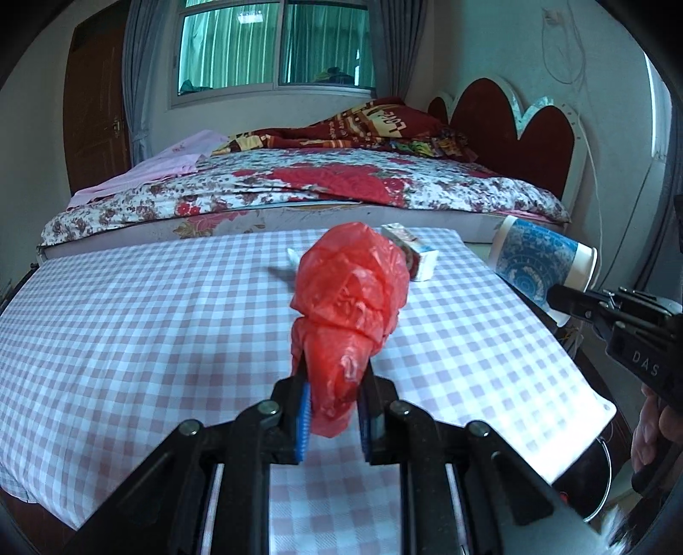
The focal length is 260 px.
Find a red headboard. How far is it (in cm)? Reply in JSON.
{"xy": [512, 137], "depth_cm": 90.6}
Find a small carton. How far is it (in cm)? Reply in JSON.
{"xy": [416, 256], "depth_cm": 36.4}
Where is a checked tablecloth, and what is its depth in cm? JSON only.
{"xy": [128, 325], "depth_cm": 27.9}
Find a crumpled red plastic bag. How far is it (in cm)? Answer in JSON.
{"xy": [350, 295], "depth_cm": 10.1}
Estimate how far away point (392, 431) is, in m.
0.072
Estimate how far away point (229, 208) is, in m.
0.527
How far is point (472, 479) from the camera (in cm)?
5.0
